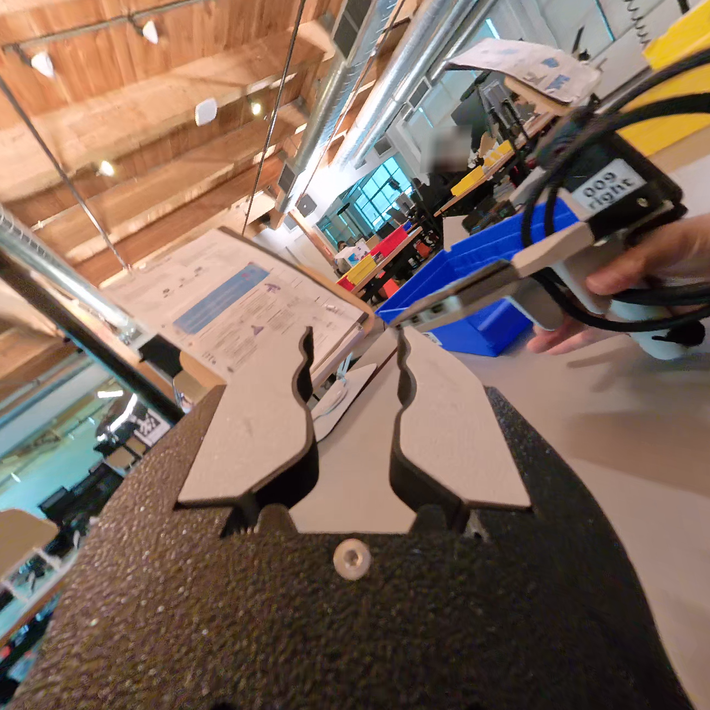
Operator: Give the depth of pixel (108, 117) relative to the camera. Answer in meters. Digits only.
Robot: 2.68
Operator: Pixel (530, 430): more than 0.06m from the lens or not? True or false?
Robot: True
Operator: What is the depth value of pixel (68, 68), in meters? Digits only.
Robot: 2.34
